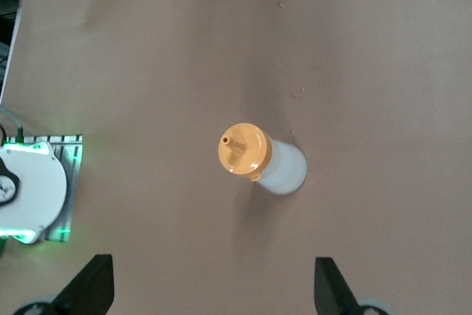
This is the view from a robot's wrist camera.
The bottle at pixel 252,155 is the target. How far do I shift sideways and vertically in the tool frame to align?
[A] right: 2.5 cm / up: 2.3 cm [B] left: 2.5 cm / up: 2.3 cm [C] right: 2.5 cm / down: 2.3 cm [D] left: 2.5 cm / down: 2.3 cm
A
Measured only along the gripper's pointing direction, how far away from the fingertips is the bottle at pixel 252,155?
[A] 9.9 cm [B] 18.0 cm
B
